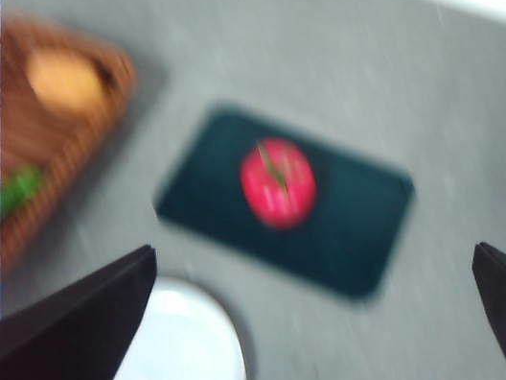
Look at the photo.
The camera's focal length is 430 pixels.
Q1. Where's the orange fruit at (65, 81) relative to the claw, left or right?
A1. Left.

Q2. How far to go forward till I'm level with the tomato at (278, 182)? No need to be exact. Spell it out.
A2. Twenty-nine centimetres.

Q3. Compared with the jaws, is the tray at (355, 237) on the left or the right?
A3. Right.

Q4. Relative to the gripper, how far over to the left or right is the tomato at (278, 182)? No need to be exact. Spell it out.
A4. Four centimetres left.

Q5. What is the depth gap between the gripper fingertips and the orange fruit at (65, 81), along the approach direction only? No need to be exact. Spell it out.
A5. Thirty-five centimetres.

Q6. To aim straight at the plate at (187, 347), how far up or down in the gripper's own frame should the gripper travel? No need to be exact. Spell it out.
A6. Twenty-six centimetres down.

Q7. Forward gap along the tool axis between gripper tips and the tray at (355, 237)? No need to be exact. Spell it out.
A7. Thirty-one centimetres.

